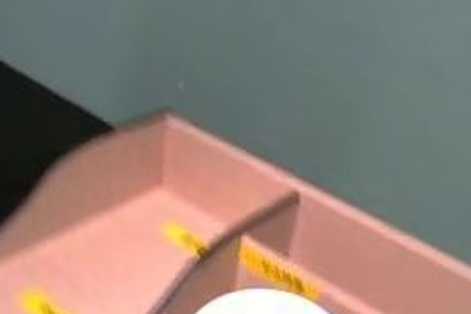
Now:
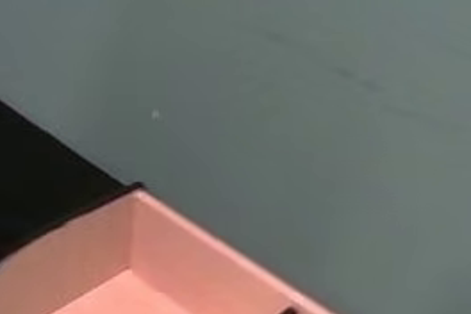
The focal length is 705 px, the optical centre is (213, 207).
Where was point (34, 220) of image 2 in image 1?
hidden
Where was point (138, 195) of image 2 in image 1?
[169, 121]
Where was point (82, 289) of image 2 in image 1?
[124, 198]
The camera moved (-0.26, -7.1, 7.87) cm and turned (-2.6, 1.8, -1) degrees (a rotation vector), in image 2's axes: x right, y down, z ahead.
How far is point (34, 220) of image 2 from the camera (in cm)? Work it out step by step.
Match in image 1: hidden, so can't triangulate
Estimated depth: about 55.6 cm
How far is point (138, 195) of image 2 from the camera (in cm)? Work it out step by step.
Match in image 1: (169, 121)
Lens distortion: small
Corrected for the turn = (169, 121) rotated by (2.6, -1.8, 1) degrees = (148, 87)
Parallax in y = 87 - 195 = -108 px
Pixels from centre = 87 - 207 = -120 px
Depth = (focal length * move down - pixels from centre * move ahead) / parallax = (705 * (-7.1) - (-120) * 7.87) / (-108) = (-5005.5 - (-944.4)) / (-108) = -4061.1 / (-108) = 37.6 cm
